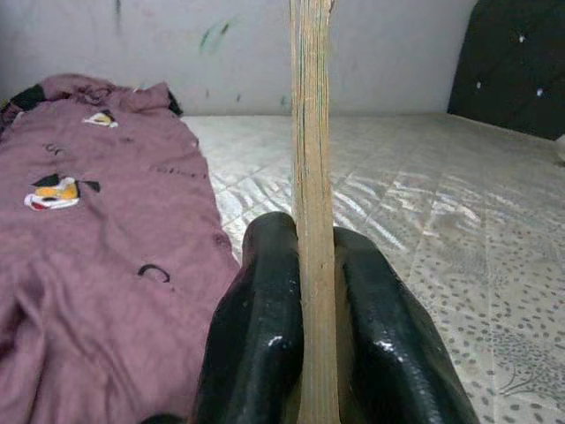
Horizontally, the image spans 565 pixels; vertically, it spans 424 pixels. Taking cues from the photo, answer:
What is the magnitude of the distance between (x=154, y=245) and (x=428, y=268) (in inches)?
14.59

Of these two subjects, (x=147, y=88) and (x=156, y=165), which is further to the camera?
(x=147, y=88)

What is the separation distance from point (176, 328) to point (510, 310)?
381 millimetres

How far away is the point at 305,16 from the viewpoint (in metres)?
0.090

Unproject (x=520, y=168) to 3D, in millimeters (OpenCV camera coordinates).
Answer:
(650, -116, 975)

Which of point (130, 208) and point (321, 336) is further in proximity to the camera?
point (130, 208)

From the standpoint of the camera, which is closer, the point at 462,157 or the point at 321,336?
the point at 321,336

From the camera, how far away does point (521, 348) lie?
1.205 feet

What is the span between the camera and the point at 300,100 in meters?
0.086

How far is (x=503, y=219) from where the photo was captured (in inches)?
26.04

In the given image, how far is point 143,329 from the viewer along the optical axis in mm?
290

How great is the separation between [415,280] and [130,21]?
1.230 m

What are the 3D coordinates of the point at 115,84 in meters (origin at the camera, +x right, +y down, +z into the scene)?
(-0.587, -0.440, 1.246)

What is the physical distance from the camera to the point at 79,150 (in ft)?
2.620

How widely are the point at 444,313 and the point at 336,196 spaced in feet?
1.123

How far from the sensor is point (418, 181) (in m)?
0.818

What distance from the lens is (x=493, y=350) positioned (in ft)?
1.190

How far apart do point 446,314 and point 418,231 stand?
0.682 ft

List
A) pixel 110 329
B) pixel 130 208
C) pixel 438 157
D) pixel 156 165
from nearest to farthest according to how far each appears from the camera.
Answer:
pixel 110 329, pixel 130 208, pixel 156 165, pixel 438 157

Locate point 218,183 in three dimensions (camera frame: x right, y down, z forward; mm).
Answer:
(-134, -56, 740)

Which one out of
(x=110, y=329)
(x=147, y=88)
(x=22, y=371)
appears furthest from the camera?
(x=147, y=88)

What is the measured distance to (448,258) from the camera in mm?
522

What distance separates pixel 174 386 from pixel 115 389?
4.2 centimetres
